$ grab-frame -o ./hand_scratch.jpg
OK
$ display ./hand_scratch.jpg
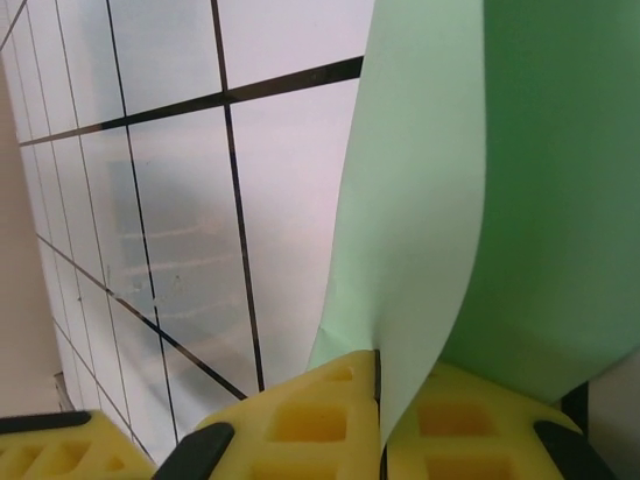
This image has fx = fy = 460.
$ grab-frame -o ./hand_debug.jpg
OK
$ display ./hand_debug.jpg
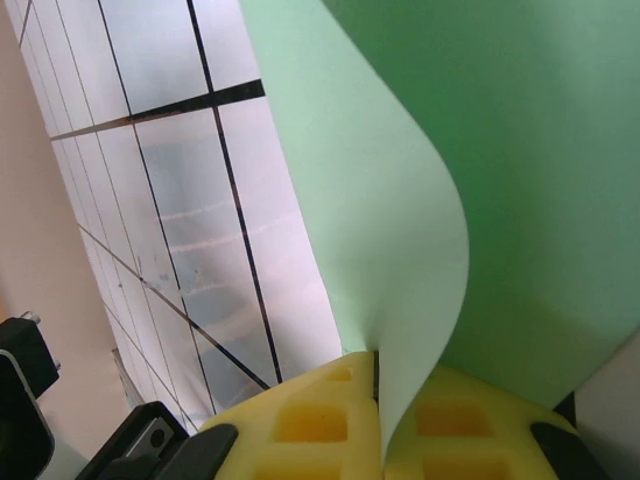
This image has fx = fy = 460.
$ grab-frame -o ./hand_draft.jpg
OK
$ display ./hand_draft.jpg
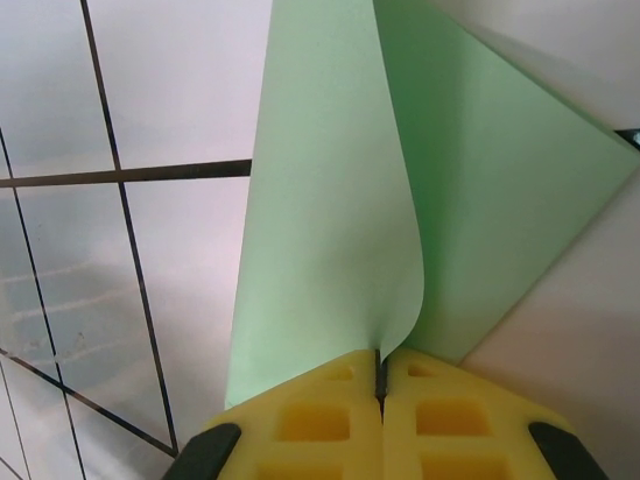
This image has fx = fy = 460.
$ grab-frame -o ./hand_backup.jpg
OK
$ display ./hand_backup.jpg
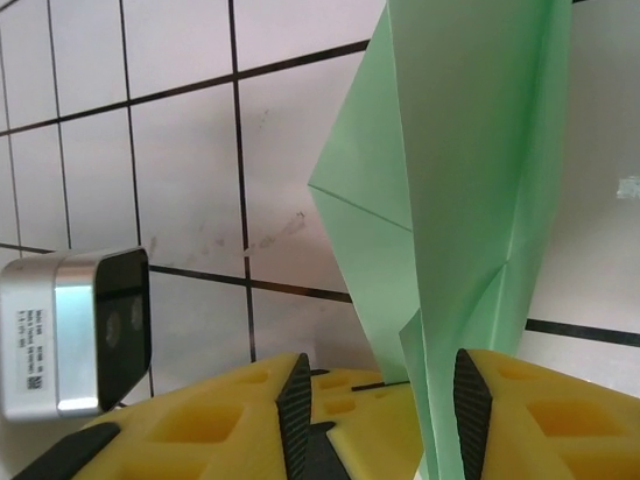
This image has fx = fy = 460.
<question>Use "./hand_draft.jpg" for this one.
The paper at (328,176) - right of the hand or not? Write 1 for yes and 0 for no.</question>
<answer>0</answer>
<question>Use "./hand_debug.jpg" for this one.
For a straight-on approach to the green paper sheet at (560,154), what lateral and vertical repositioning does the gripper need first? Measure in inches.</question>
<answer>Go 1 inch to the right and 2 inches up.</answer>
